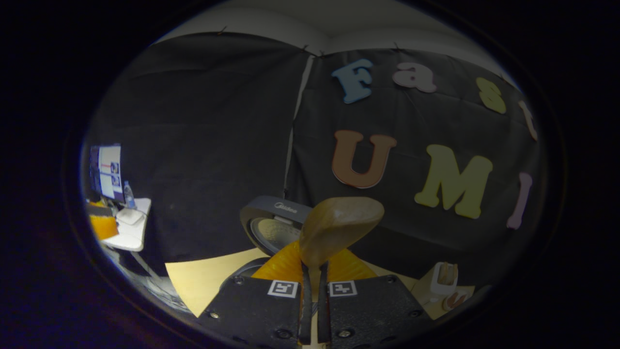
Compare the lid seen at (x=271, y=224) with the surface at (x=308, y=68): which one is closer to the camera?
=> the lid seen at (x=271, y=224)
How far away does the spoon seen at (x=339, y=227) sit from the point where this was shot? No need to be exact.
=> 0.07 meters
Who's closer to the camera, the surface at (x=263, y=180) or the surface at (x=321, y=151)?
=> the surface at (x=321, y=151)
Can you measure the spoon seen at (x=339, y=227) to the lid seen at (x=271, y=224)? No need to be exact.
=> 0.25 meters
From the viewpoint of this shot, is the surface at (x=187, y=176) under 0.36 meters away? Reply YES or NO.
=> NO
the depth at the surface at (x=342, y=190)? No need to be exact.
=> 0.80 meters
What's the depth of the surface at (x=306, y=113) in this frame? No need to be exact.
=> 0.93 meters
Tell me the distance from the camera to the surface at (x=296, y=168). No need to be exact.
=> 0.96 meters
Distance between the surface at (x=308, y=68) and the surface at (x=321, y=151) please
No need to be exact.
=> 0.77 meters
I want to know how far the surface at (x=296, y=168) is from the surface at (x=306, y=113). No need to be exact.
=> 0.41 meters
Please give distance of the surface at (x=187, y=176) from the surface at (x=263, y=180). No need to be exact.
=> 0.54 meters
